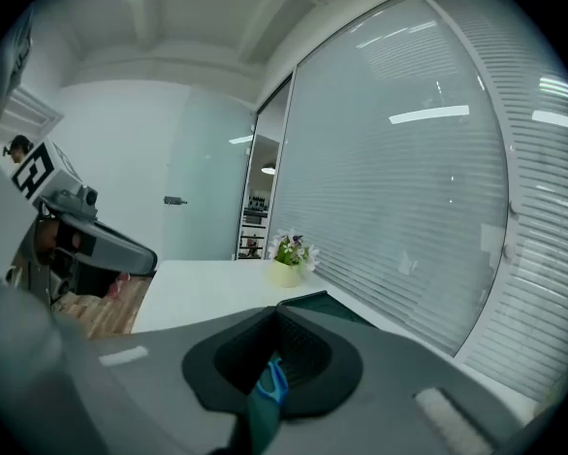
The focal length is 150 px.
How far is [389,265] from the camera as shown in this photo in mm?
407

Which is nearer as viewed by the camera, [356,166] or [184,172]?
[356,166]

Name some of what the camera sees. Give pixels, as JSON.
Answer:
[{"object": "blue handle", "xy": [274, 378]}]

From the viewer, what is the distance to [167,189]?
127.7 cm

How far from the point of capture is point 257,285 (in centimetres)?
47.2

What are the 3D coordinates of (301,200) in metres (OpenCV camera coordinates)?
(0.102, -0.154, 0.825)

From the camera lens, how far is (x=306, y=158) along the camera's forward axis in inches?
31.86

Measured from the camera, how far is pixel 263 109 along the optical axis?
1675mm

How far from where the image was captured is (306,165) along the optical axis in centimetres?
80.8

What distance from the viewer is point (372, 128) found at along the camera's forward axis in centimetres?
46.9

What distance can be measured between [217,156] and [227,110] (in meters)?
0.65

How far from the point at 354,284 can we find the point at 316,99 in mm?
1048

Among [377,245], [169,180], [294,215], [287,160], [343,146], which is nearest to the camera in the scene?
[377,245]

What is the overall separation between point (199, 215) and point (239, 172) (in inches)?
30.67

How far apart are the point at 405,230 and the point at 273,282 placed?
0.47 meters

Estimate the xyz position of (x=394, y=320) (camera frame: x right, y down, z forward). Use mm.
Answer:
(355, 290, 354)

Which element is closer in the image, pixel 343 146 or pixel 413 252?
pixel 413 252

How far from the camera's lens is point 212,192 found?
1649 millimetres
